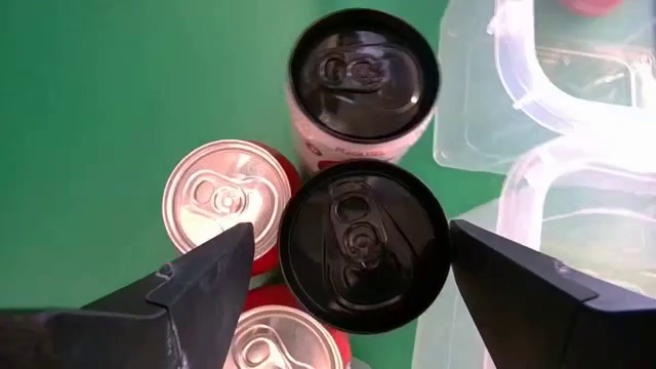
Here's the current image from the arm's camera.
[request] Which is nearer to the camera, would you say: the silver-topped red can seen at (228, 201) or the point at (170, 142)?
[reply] the silver-topped red can seen at (228, 201)
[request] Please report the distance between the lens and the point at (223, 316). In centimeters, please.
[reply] 8 centimeters
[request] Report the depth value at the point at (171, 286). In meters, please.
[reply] 0.06 meters
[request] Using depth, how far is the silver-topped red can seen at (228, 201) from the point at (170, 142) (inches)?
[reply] 6 inches
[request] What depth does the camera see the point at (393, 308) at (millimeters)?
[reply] 98 millimeters
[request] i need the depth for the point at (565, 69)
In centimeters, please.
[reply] 30 centimeters
